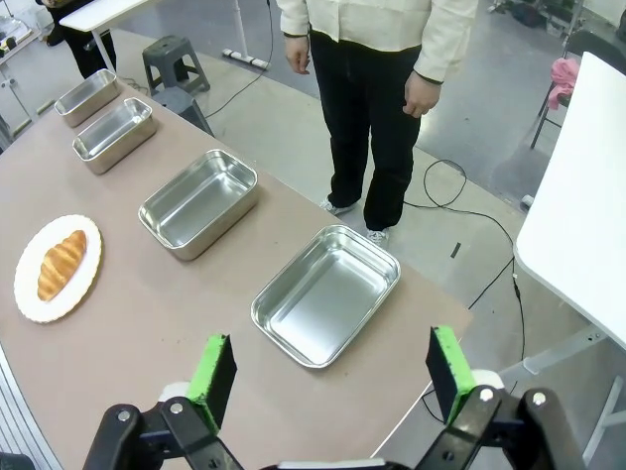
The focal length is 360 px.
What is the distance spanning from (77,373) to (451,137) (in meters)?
2.085

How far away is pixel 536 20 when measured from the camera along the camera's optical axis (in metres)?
2.956

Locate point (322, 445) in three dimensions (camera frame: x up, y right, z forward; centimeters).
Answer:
(-26.1, 1.2, 39.1)

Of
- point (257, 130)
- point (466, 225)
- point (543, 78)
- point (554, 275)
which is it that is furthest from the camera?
point (543, 78)

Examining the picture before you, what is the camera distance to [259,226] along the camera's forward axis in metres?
0.574

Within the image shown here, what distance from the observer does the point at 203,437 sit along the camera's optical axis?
79 mm

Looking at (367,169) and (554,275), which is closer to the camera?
(554,275)

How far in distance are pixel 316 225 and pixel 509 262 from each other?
1305 mm

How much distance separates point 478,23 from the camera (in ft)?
9.492

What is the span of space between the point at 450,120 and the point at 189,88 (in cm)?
177.7

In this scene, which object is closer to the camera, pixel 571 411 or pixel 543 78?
pixel 571 411

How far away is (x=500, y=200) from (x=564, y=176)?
1.162 meters

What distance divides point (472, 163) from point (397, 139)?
99.8 centimetres

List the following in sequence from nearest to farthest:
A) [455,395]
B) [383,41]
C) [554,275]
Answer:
1. [455,395]
2. [554,275]
3. [383,41]

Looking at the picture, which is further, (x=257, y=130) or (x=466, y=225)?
(x=257, y=130)

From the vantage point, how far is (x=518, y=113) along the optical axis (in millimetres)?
2085

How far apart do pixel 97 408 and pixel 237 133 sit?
1.875 m

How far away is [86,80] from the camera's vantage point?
2.686 feet

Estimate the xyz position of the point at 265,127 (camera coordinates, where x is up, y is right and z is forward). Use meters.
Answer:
(0.647, -0.286, 2.076)

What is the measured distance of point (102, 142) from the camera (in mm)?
723

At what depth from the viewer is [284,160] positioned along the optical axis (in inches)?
75.50

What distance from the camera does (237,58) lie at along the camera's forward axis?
2.482 m

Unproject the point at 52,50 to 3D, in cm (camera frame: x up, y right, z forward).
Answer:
(228.5, -318.8, 311.4)
